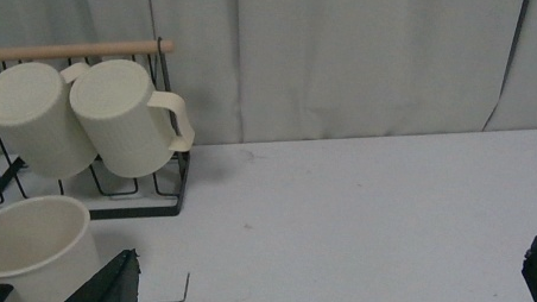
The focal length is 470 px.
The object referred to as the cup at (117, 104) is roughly 0.117m long.
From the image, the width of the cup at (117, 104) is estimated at 0.084m.
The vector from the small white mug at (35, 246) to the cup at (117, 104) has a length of 0.146m.
